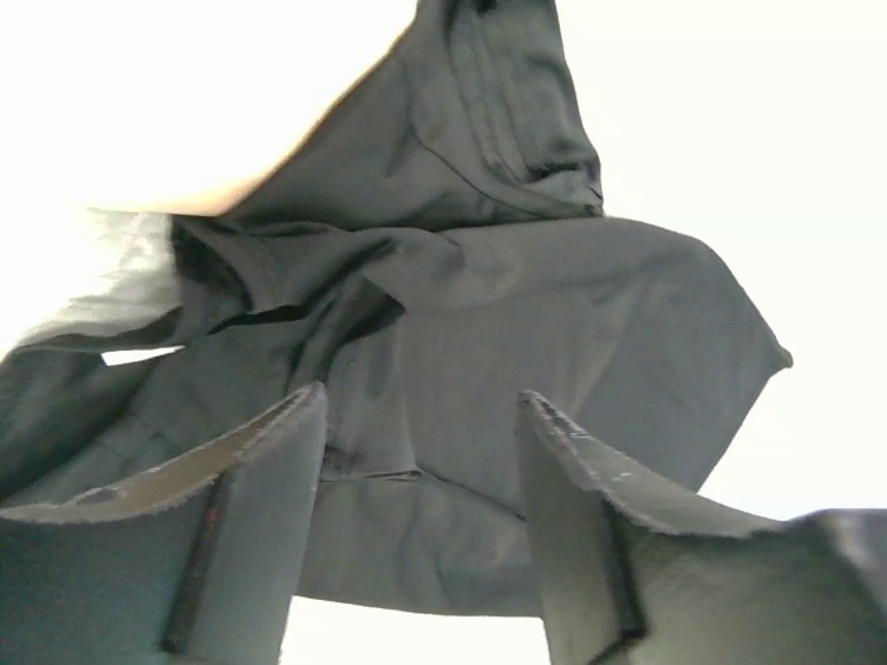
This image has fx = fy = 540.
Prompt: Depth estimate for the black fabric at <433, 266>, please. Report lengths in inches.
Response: 10.4

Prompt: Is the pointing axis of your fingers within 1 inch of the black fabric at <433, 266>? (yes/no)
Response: No.

